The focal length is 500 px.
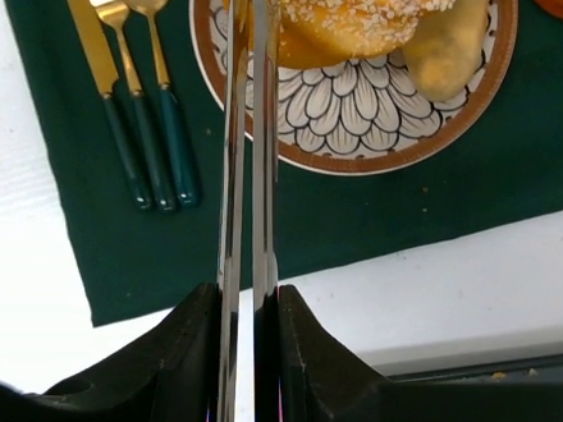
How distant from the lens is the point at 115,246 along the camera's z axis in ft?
1.129

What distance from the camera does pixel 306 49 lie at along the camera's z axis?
24.4cm

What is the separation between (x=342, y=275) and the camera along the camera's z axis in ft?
1.176

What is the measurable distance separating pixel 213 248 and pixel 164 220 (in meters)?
0.039

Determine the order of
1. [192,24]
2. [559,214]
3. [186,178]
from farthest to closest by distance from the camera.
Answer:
[559,214]
[186,178]
[192,24]

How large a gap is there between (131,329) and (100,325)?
0.070ft

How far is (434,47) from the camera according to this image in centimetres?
30.7

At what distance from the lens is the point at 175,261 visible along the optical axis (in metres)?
0.346

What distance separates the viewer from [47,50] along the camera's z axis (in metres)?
0.342

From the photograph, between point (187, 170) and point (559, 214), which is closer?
point (187, 170)

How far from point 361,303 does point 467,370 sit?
0.090 m

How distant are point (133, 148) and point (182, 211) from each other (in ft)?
0.176

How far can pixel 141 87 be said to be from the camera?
0.344m

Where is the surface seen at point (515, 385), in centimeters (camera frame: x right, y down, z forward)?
(1.6, 1.2, 3.4)

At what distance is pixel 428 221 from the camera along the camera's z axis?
0.354m

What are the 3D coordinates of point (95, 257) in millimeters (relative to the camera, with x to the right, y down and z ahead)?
(-130, 32, 344)

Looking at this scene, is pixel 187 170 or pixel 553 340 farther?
pixel 553 340

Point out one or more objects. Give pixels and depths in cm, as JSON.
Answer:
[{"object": "green mat", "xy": [357, 223], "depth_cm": 35.2}, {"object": "plate", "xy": [357, 120], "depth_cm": 34.3}]
